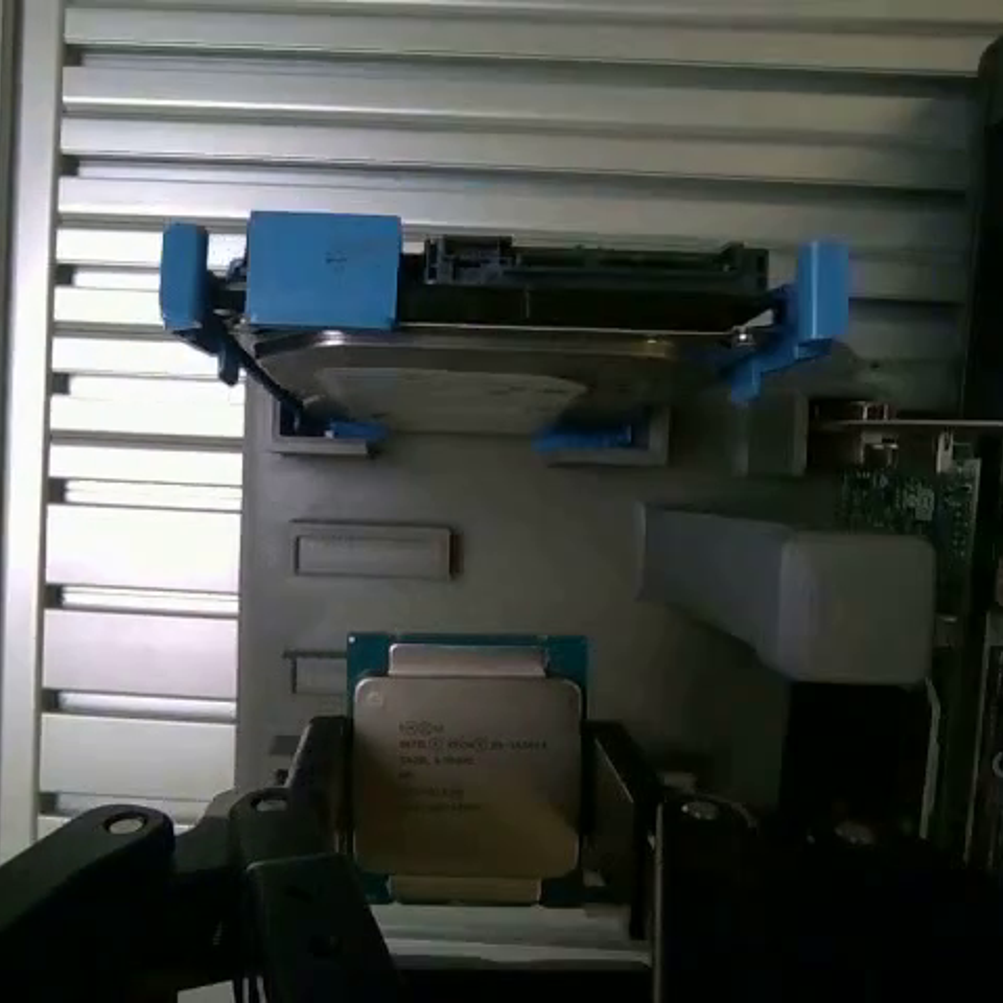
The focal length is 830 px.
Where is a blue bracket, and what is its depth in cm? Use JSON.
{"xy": [811, 304], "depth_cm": 13.4}
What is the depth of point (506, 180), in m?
0.30
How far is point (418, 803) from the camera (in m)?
0.14
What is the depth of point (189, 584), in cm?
30.6
